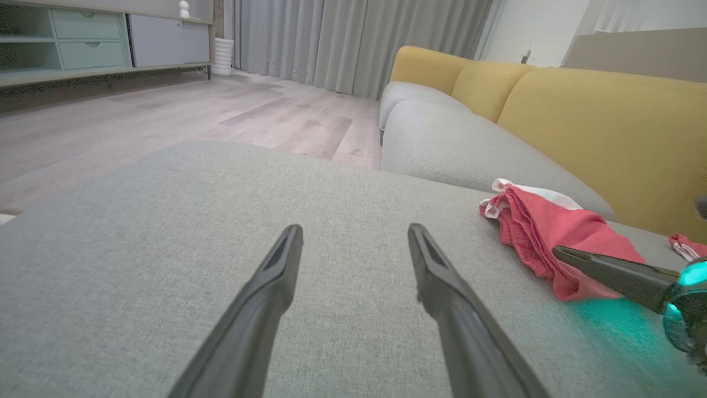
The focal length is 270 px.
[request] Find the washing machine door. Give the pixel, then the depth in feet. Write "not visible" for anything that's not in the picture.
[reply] not visible
